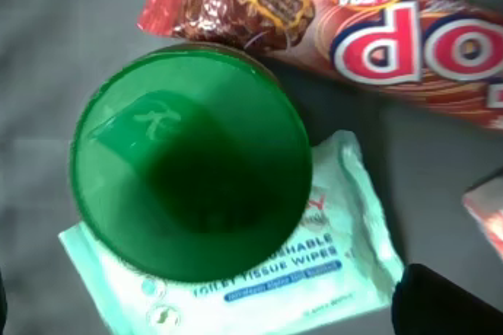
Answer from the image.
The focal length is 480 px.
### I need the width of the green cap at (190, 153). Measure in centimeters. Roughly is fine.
6 centimeters

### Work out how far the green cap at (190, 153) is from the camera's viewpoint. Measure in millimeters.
127 millimeters

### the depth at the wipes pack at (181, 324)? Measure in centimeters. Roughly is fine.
20 centimeters

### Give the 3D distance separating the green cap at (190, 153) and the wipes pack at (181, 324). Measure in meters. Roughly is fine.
0.11 meters

